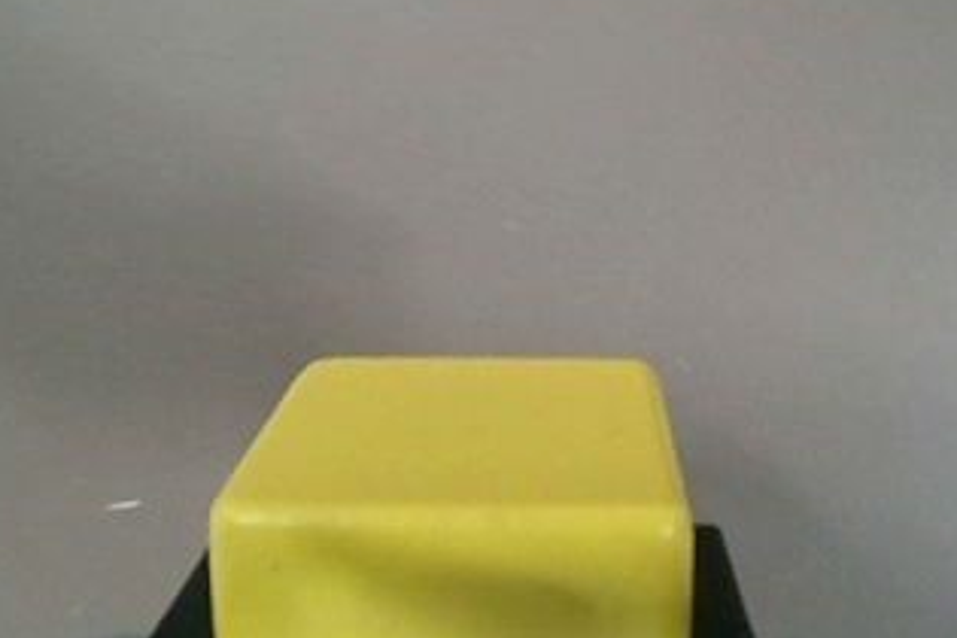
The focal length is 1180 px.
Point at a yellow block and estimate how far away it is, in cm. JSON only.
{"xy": [451, 539], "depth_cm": 12.0}
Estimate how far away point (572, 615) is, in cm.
12.2
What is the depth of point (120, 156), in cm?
23.4
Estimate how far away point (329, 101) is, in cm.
23.4
